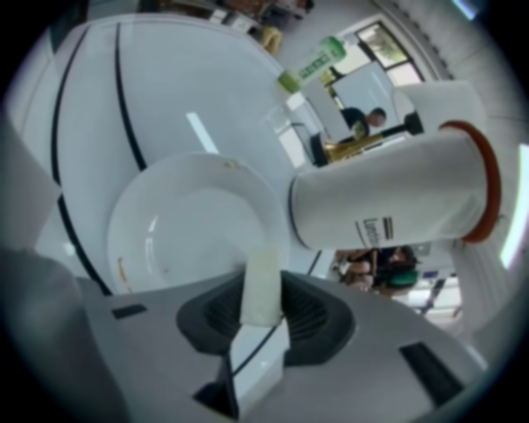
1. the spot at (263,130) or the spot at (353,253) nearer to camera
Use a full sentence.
Out of the spot at (263,130) and the spot at (353,253), closest to the camera is the spot at (263,130).
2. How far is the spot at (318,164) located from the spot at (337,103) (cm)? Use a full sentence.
The spot at (337,103) lies at a distance from the spot at (318,164) of about 277.9 centimeters.
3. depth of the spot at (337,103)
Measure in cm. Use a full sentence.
The range from the camera to the spot at (337,103) is 177.9 centimeters.
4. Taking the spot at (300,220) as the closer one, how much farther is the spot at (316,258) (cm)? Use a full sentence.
From the viewpoint, the spot at (316,258) is farther than the spot at (300,220) by approximately 3.6 centimeters.
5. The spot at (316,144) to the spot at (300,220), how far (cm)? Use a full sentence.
Taking depth into account, the spot at (316,144) and the spot at (300,220) are 19.9 centimeters apart.
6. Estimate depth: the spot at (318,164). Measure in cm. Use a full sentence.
The image puts the spot at (318,164) at a depth of 26.2 centimeters.
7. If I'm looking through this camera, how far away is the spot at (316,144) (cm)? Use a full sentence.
From the lens, the spot at (316,144) is about 25.0 centimeters away.
